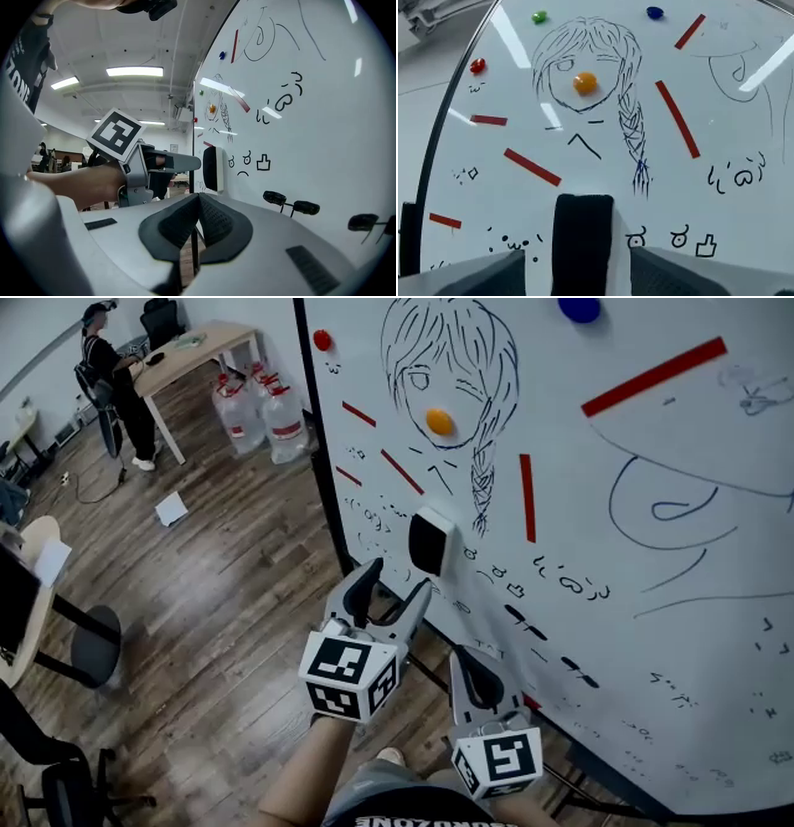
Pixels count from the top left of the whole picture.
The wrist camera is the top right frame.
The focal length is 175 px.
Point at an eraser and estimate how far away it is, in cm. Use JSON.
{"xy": [583, 251], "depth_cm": 14.6}
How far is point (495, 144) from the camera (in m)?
0.212
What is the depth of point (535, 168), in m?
0.199
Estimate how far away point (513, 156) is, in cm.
20.6
